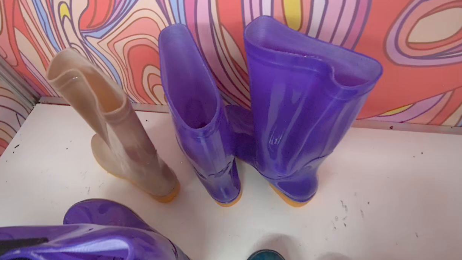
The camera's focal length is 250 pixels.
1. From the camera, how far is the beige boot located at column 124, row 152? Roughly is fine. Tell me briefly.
Somewhere near 36 cm.
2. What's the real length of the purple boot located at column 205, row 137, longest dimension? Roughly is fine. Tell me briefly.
around 28 cm
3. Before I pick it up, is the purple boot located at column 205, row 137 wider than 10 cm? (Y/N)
N
